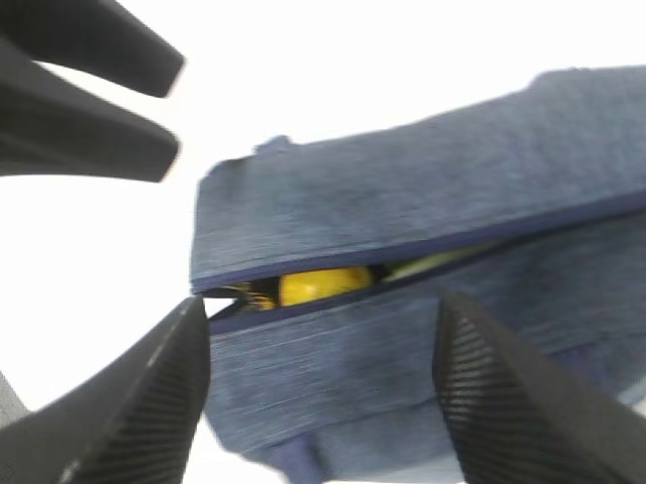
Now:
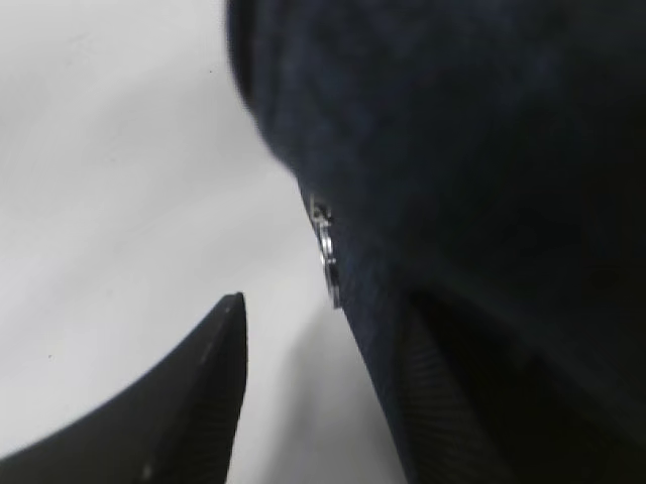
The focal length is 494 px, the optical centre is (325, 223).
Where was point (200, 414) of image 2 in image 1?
on the gripper
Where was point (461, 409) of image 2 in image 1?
on the gripper
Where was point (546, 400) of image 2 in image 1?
on the gripper
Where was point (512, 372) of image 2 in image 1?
on the gripper
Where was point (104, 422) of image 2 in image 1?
on the gripper
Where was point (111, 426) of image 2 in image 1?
on the gripper
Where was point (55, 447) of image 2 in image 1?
on the gripper
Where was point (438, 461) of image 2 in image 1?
on the gripper
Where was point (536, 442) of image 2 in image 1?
on the gripper
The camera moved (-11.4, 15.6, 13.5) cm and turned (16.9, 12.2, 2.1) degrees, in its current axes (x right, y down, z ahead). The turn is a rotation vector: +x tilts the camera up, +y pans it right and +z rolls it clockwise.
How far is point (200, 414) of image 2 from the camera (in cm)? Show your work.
Match in image 1: it moves with the camera, so can't triangulate
Depth by eye ≈ 7.9 cm
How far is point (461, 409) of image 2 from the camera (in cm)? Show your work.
Match in image 1: it moves with the camera, so can't triangulate
Depth by eye ≈ 7.4 cm
